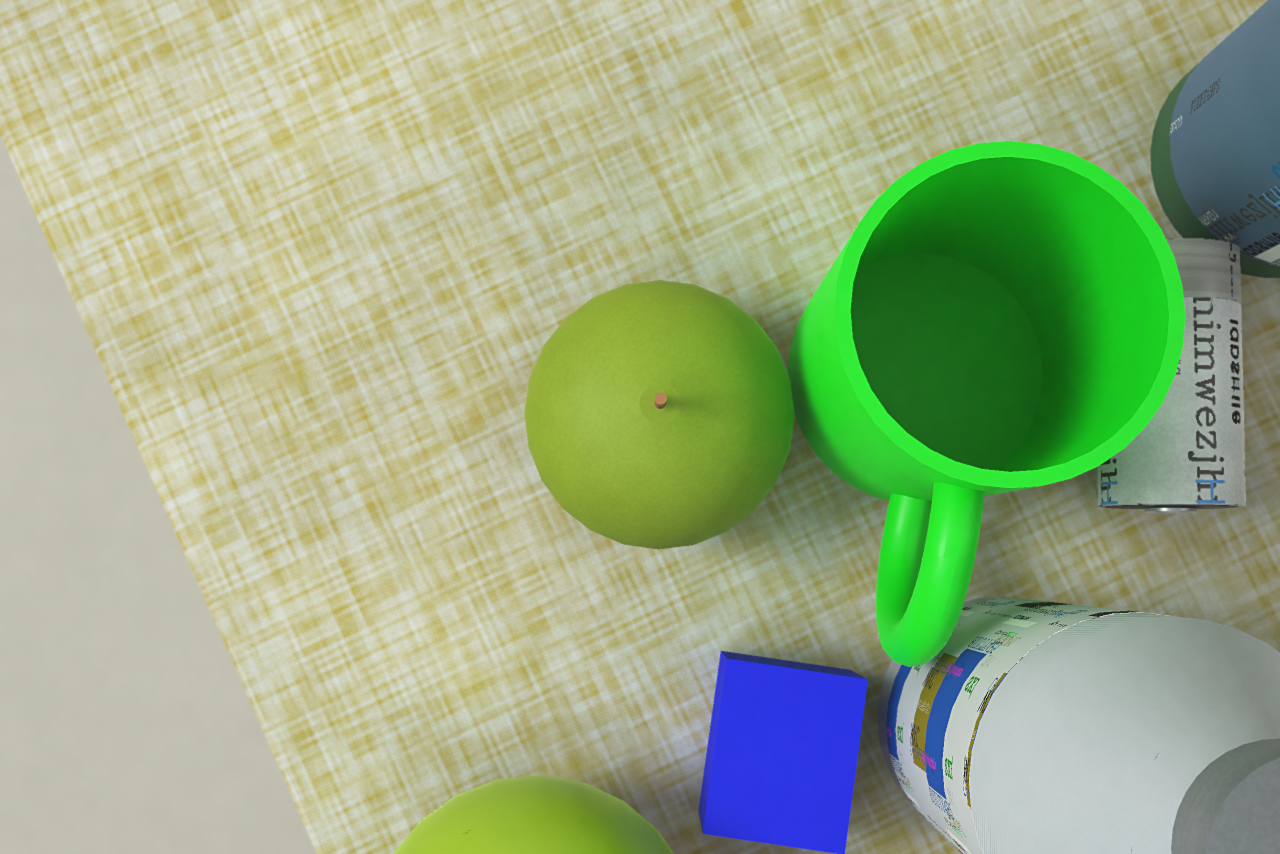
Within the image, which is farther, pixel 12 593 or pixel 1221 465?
pixel 12 593

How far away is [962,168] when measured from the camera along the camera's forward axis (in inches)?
11.77

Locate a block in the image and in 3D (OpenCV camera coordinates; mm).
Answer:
(782, 752), at (32, 73, 352)

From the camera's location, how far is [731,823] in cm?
35.1

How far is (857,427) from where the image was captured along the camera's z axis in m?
0.31

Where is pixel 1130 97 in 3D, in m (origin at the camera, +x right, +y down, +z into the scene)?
(0.123, -0.083, 0.395)

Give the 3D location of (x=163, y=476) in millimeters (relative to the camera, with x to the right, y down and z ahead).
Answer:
(-118, 12, 389)

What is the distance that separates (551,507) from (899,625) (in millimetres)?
104

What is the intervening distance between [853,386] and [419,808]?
16.4 cm

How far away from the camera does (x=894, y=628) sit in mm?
324

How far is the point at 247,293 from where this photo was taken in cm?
39.2

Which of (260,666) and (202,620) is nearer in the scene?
(260,666)

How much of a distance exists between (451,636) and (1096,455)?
0.17 m

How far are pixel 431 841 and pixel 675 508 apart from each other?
0.09m

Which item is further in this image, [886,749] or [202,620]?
[202,620]

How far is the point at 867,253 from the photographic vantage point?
1.181ft

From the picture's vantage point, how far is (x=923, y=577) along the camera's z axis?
0.997 feet

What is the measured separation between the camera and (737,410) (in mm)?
336
